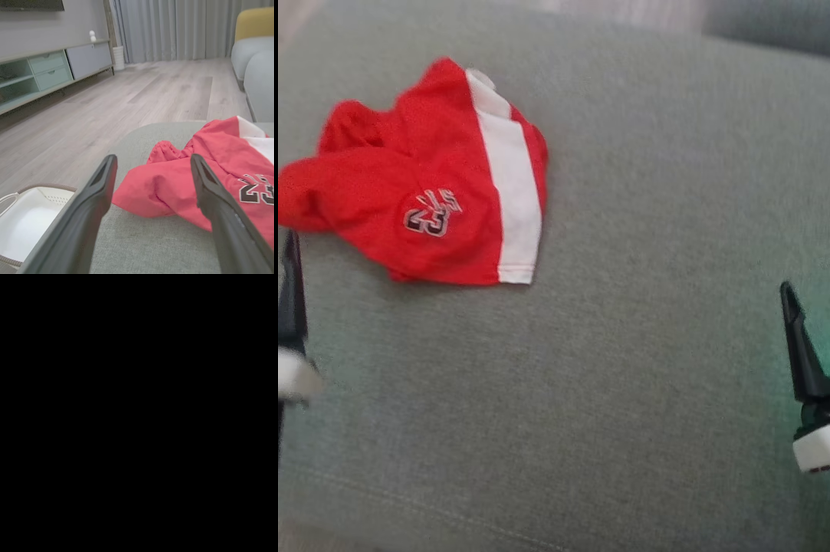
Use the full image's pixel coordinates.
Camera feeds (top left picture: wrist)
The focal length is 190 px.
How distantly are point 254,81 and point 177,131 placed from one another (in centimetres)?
92.1

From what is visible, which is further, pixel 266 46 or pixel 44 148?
pixel 266 46

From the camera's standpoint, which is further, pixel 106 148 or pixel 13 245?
pixel 106 148

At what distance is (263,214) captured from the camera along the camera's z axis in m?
0.157

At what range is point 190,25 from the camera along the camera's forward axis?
10.283 ft

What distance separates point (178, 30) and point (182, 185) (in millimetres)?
3657

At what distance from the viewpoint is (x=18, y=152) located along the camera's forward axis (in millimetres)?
1214

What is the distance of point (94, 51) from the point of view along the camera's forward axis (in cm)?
243.0

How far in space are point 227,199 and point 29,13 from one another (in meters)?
2.580

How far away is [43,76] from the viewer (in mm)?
1804

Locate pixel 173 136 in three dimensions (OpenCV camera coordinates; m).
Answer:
(0.074, 0.000, 0.379)

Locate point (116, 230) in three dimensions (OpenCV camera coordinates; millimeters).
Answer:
(-24, 109, 214)

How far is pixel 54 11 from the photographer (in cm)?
218.6

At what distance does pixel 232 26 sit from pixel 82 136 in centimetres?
309.6

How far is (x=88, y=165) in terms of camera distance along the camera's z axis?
3.230 ft

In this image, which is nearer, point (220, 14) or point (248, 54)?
point (248, 54)

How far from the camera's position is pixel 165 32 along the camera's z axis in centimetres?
335.4

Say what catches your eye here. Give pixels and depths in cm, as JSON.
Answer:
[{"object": "garment", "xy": [250, 190], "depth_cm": 17.1}, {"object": "basket", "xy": [19, 225], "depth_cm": 60.2}]
